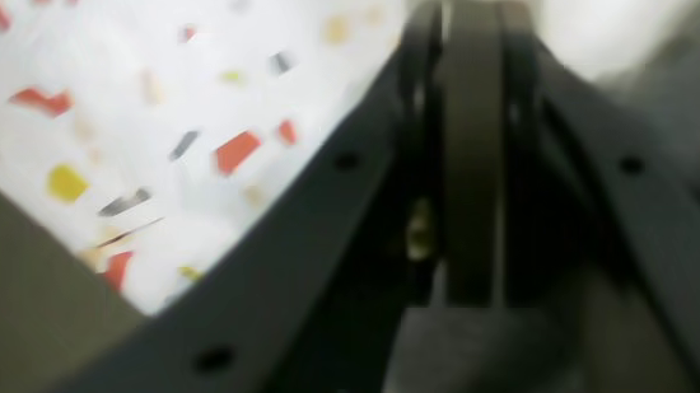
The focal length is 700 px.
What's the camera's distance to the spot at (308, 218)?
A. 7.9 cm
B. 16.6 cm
A
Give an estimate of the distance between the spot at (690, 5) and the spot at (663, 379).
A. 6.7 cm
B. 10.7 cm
B
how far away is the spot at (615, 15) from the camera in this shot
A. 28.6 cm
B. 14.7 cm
B
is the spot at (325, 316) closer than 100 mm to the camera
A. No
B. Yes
B
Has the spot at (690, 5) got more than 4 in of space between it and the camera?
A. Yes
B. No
A
